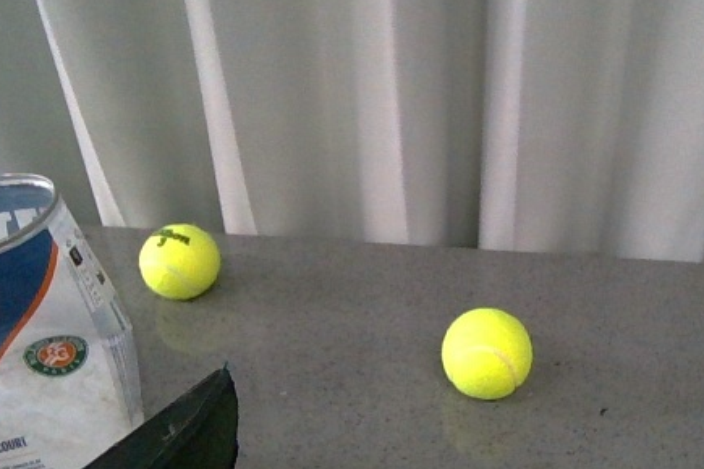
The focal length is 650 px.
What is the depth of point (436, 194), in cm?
68.4
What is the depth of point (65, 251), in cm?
29.3
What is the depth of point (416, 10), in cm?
56.5
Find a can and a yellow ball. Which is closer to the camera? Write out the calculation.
Can: at (29, 351), depth ≈ 30.1 cm
Yellow ball: at (486, 345), depth ≈ 45.9 cm
Depths: 30.1 < 45.9
Closer: can
